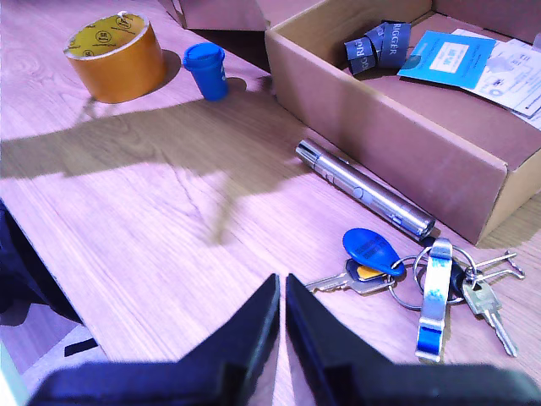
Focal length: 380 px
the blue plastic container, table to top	1.7 inches.
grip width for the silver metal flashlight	0.7 inches.
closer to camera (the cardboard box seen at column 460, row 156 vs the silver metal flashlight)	The cardboard box.
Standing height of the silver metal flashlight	0.7 inches.
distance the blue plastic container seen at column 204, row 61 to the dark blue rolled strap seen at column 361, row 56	5.3 inches.
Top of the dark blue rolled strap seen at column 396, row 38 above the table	1.6 inches.
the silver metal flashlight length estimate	4.4 inches.
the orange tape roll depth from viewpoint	13.8 inches.
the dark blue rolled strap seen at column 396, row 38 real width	0.8 inches.
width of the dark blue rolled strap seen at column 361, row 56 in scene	0.8 inches.
